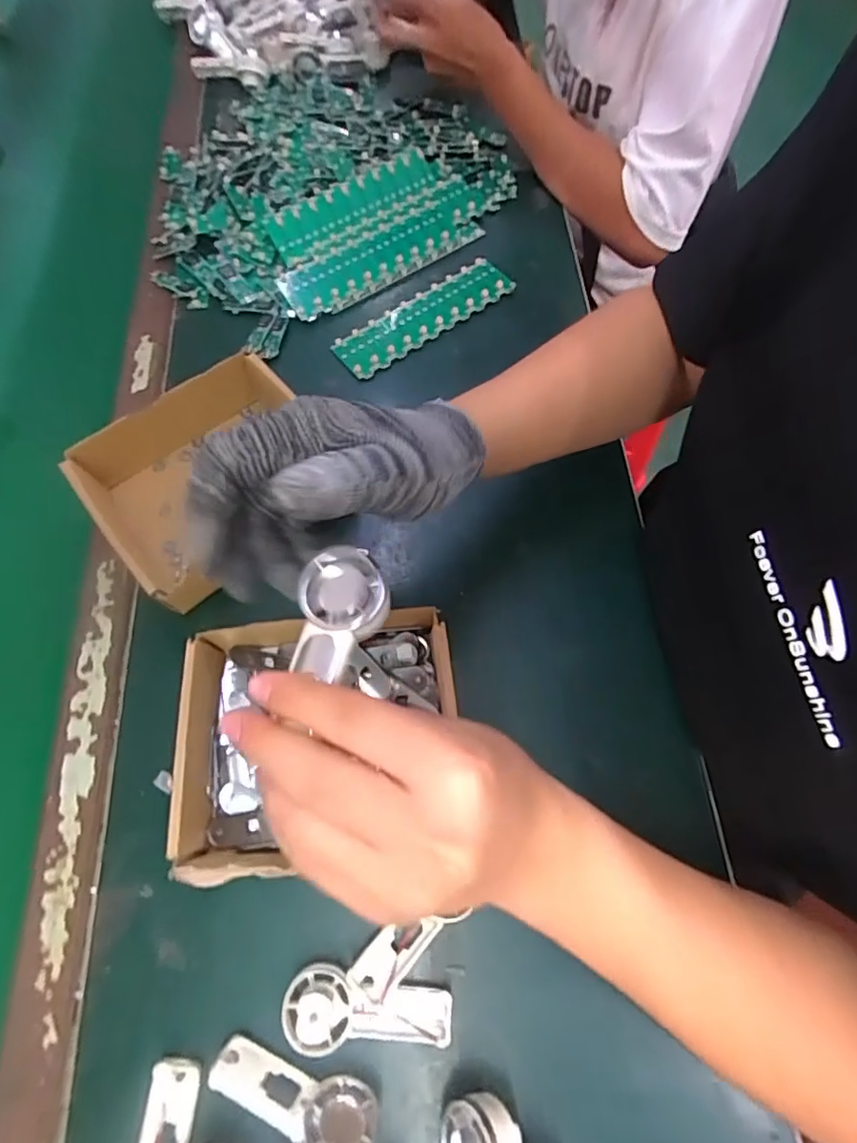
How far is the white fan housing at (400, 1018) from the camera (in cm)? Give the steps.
Edges: (281, 1010), (452, 1010)
Actual size ≈ 9.7 cm
Size in the image = 452 − 281 = 171 px
Focal length ≈ 560 px
Distance from the camera = focal length × actual size ÷ size in the image = 560 × 9.7 ÷ 171 = 31.8 cm
